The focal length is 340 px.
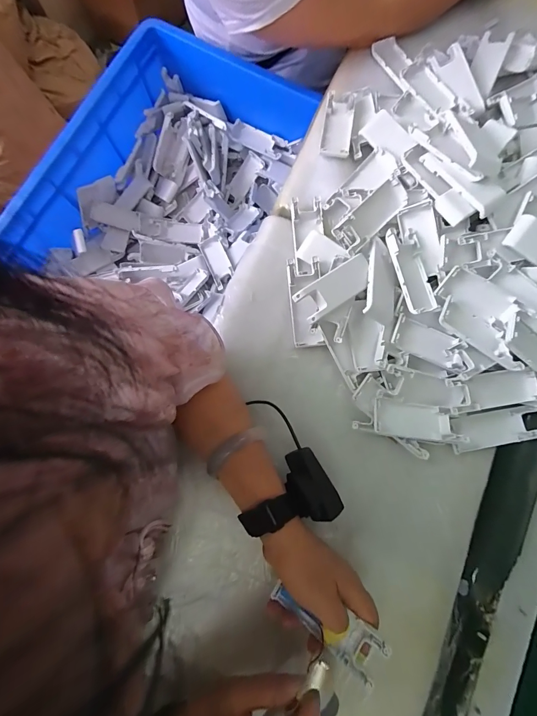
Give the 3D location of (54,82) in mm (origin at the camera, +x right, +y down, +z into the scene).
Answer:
(-757, -973, 1193)

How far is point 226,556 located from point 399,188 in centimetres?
46.5

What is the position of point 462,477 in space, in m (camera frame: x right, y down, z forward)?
(0.220, 0.135, 0.383)

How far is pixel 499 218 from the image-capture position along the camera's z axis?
40.2 centimetres

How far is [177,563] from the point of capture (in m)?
0.36

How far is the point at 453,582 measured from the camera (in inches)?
14.46

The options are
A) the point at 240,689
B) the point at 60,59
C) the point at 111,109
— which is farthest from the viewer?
the point at 60,59

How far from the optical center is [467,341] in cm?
37.3

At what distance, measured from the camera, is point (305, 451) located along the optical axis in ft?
1.11

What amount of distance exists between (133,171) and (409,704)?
0.87 m

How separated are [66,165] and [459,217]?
23.37 inches

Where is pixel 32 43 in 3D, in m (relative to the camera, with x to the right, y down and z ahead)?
(-0.776, -1.033, 1.109)

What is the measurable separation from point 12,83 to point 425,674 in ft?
6.00

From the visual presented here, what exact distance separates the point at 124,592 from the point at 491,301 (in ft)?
1.50

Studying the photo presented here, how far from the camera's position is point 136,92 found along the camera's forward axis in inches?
23.55

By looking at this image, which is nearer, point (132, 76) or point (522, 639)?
point (522, 639)

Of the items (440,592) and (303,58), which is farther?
(303,58)

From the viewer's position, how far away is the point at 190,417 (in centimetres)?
35.9

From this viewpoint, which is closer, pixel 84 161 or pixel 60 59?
pixel 84 161

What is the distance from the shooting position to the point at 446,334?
39.6 cm

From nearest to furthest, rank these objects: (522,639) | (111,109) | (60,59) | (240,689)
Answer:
(240,689) → (522,639) → (111,109) → (60,59)

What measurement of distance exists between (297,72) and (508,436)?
67.5cm

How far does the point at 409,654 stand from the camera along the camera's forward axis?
35.1 cm
